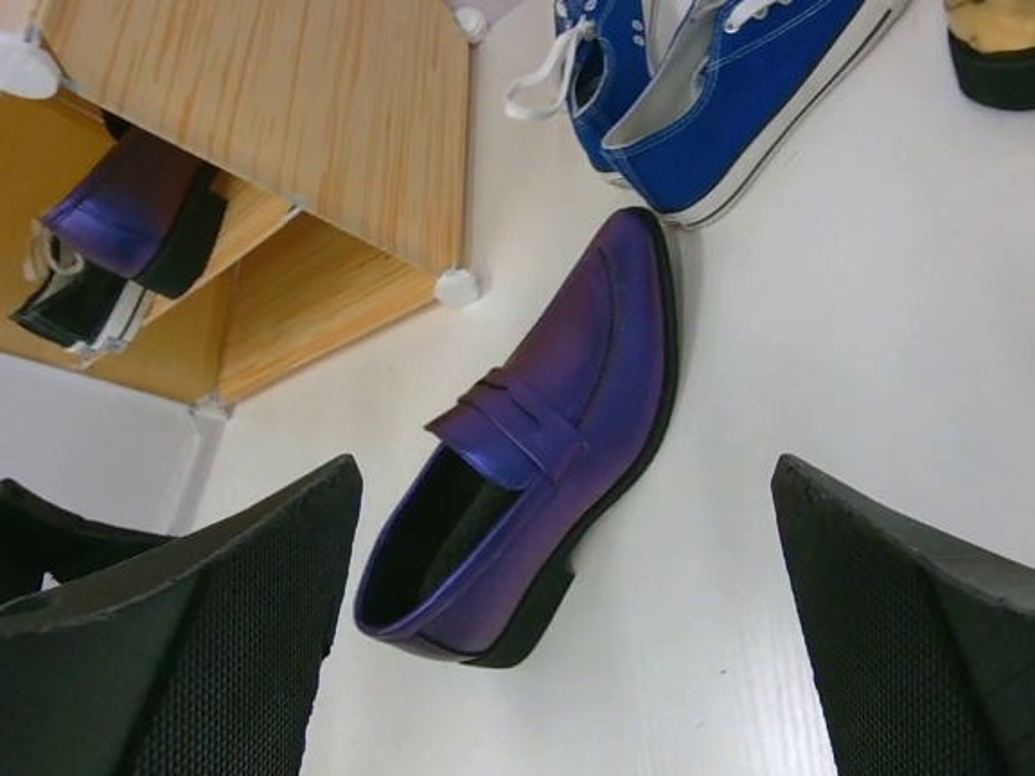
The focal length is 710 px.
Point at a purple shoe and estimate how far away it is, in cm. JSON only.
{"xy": [561, 428], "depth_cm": 38.9}
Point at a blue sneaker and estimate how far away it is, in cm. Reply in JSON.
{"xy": [787, 15], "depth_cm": 39.8}
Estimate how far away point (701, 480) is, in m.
0.40
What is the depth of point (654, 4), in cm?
53.7
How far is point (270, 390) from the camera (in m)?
0.75
